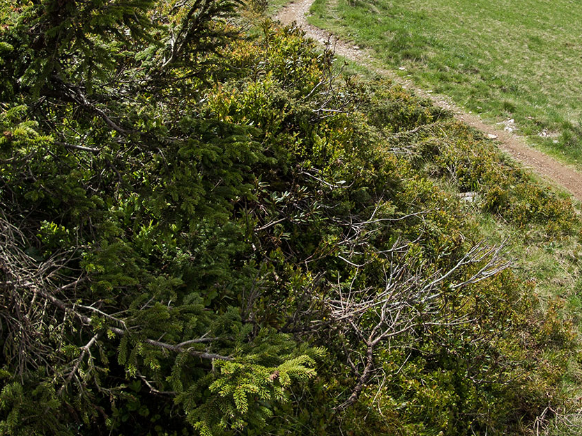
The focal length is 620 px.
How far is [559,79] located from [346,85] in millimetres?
10431

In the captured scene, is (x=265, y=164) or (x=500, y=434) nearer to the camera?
(x=500, y=434)

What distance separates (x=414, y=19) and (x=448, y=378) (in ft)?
56.5

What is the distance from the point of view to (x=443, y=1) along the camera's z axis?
24.6 m

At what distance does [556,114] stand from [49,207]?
1360cm

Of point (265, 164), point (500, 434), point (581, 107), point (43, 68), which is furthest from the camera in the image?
point (581, 107)

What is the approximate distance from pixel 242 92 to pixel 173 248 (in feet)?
9.72

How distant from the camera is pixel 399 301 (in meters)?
6.93

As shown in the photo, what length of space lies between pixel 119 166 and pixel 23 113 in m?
1.37

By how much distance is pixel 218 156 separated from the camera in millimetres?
5304

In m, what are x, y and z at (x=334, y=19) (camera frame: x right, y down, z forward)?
(1.51, -6.63, 20.01)

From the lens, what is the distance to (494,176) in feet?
35.1

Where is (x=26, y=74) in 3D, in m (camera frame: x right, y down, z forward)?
(-2.10, -1.19, 5.24)

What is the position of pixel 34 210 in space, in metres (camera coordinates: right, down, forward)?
(-2.31, -0.11, 6.15)

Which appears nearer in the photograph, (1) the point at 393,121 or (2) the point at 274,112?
(2) the point at 274,112

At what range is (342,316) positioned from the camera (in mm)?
6429

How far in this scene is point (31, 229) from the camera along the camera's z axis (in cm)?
594

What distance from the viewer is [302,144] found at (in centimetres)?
826

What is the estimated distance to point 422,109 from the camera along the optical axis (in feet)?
43.1

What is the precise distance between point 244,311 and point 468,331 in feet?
9.37

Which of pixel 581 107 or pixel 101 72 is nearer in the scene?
pixel 101 72

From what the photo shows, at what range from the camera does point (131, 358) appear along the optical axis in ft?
15.4

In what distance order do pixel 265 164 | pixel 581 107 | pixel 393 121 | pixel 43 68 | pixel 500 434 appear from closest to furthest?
pixel 43 68
pixel 500 434
pixel 265 164
pixel 393 121
pixel 581 107
